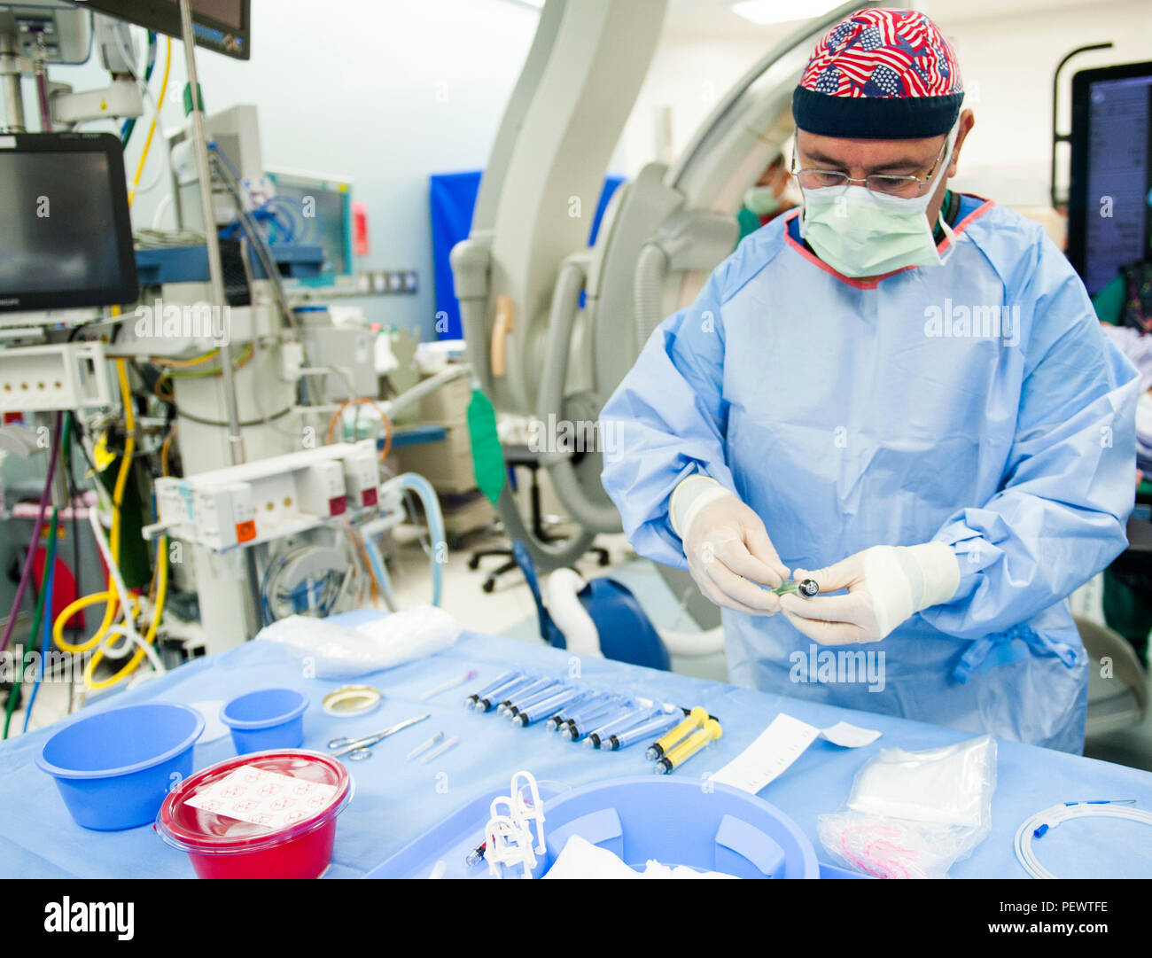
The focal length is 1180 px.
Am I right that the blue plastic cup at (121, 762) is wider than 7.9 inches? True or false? False
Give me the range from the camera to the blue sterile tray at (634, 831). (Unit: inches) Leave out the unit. 36.4
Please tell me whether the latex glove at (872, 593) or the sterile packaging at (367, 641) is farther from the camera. sterile packaging
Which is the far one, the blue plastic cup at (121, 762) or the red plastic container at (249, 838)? blue plastic cup
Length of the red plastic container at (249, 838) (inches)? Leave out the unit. 5.7
